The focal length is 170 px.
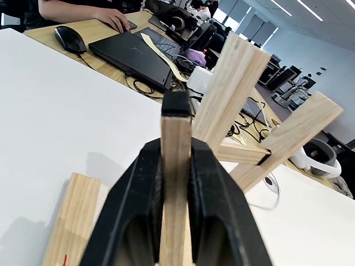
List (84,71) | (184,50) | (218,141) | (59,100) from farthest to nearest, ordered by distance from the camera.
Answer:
(184,50) > (84,71) > (59,100) > (218,141)

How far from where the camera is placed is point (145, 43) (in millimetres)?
763

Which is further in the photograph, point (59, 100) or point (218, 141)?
point (59, 100)

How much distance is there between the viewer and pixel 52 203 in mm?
199

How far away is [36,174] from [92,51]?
0.435 metres

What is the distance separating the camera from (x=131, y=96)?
17.13 inches

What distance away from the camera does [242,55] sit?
11.7cm

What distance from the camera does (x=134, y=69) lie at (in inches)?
20.73

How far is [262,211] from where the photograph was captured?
375 mm

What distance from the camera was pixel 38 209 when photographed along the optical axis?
0.188m

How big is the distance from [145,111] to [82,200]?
264 mm

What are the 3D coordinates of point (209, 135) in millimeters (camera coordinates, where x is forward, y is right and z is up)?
(149, 29, 2)

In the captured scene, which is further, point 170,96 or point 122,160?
point 122,160

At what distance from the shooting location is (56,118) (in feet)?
0.923

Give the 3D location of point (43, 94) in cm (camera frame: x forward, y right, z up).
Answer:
(30.2, -23.8, 7.7)

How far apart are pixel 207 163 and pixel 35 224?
213 millimetres

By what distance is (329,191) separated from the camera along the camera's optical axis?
64.6 cm

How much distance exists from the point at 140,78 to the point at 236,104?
0.457 m

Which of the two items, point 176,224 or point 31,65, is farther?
point 31,65

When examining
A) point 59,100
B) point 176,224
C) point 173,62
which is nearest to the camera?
point 176,224

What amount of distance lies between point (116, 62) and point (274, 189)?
58.1 cm

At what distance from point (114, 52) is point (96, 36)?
150 mm

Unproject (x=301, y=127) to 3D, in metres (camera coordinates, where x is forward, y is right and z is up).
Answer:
(0.218, 0.162, 0.013)
